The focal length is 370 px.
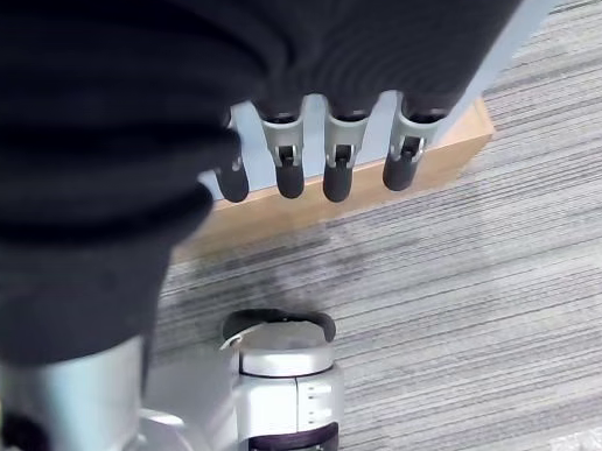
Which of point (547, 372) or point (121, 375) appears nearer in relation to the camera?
point (121, 375)

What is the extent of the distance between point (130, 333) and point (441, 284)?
0.53 metres

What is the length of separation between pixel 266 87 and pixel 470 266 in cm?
57.9

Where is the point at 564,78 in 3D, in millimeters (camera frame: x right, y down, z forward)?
(436, -244, 633)

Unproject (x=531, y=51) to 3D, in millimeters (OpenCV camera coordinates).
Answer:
(390, -295, 647)

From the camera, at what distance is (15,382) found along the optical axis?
131 millimetres

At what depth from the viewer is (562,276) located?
1.870 feet

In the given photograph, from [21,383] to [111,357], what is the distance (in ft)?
0.11

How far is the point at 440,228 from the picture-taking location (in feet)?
1.97

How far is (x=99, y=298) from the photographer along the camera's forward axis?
0.12m

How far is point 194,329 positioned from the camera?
0.57 metres

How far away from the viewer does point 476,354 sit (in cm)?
55.7

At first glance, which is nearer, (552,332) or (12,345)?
(12,345)

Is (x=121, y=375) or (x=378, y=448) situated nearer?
(x=121, y=375)

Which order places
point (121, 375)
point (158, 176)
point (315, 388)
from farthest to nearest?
point (315, 388), point (121, 375), point (158, 176)

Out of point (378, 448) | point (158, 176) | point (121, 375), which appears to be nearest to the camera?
point (158, 176)

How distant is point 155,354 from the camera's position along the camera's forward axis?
57.2 centimetres

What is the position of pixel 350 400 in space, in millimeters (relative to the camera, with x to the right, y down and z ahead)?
(75, 267, 554)

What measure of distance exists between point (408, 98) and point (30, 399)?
0.576 feet

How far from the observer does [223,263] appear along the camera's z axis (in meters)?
0.60

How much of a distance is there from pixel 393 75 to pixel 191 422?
0.18m

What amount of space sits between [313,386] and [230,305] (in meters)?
0.34

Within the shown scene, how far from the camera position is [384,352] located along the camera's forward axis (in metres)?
0.57
